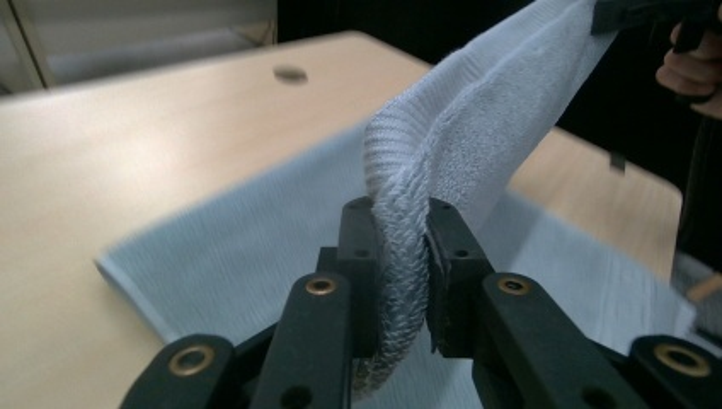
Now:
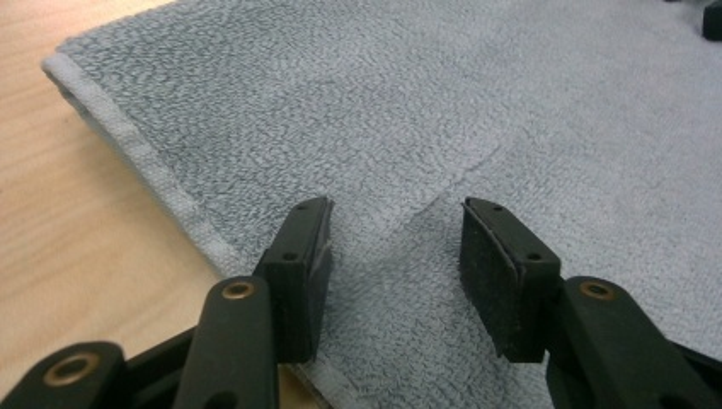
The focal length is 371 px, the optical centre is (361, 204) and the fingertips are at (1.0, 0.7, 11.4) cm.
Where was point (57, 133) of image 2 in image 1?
[91, 295]
